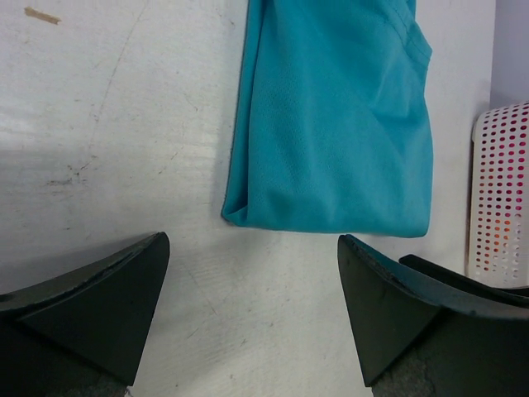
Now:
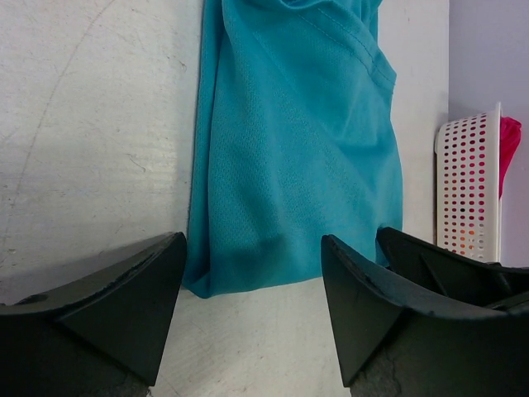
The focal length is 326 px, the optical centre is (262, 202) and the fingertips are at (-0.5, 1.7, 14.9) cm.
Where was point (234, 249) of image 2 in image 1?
[269, 186]
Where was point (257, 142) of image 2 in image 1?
[294, 93]
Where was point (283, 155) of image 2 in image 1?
[316, 109]
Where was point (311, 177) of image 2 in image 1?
[342, 131]
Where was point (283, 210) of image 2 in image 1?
[315, 156]
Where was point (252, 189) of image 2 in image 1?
[288, 134]
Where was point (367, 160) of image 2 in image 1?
[398, 128]
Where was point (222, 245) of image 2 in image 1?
[259, 182]
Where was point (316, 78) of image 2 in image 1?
[350, 44]
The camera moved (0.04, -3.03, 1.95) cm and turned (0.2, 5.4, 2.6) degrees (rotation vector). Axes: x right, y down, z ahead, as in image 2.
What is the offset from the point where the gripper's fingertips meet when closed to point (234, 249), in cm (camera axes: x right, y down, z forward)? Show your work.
Same point in image 1: (269, 186)
Lens distortion: small
Corrected for the turn = (269, 186) rotated by (-0.2, -5.4, -2.6) degrees = (238, 187)
Parallax in y = 187 - 249 = -62 px
Pixels from centre = 187 - 202 = -15 px
Depth = (focal length * move down - pixels from centre * move ahead) / parallax = (326 * (-3.03) - (-15) * 1.95) / (-62) = (-987.78 - (-29.25)) / (-62) = -958.53 / (-62) = 15.5 cm
Right of the camera = (x - centre x) * depth / focal length = (234 - 262) * 15.5 / 326 = -1.3 cm
Down from the camera = (y - centre y) * depth / focal length = (249 - 202) * 15.5 / 326 = 2.2 cm
From the fingertips = (right, down, depth) - fingertips = (-1.3, 2.2, 15.5) - (-0.5, 1.7, 14.9) = (-0.8, 0.5, 0.6) cm
Between the fingers? yes
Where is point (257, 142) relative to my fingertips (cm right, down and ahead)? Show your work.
Same point in image 1: (294, 93)
Lens distortion: small
Corrected for the turn = (294, 93) rotated by (-0.2, -5.4, -2.6) degrees = (258, 94)
Parallax in y = 94 - 142 = -48 px
Pixels from centre = 94 - 202 = -108 px
Depth = (focal length * move down - pixels from centre * move ahead) / parallax = (326 * (-3.03) - (-108) * 1.95) / (-48) = (-987.78 - (-210.6)) / (-48) = -777.18 / (-48) = 16.2 cm
Right of the camera = (x - centre x) * depth / focal length = (257 - 262) * 16.2 / 326 = -0.2 cm
Down from the camera = (y - centre y) * depth / focal length = (142 - 202) * 16.2 / 326 = -3.0 cm
From the fingertips = (right, down, depth) - fingertips = (-0.2, -3.0, 16.2) - (-0.5, 1.7, 14.9) = (0.3, -4.7, 1.3) cm
Between the fingers? no
